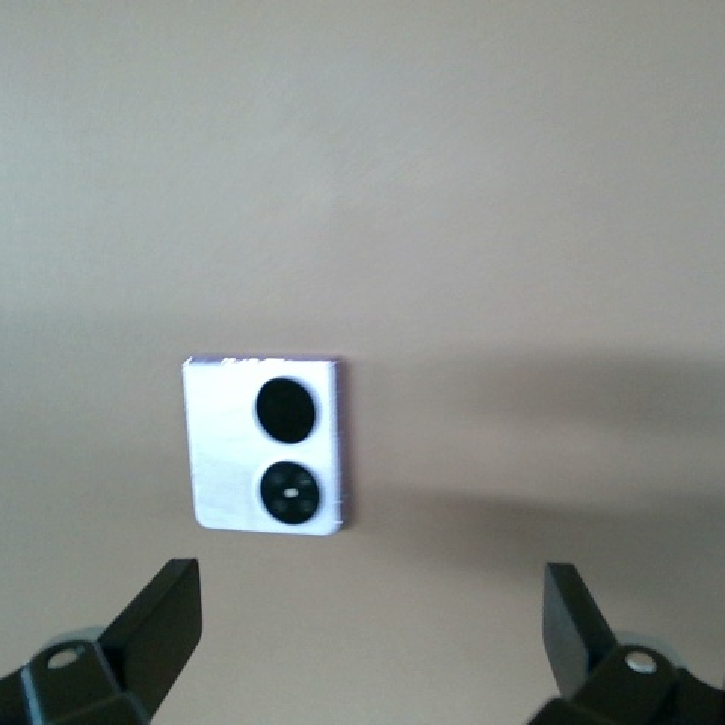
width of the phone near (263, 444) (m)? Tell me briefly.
Width-wise, the phone near (263, 444) comes in at 0.079m.
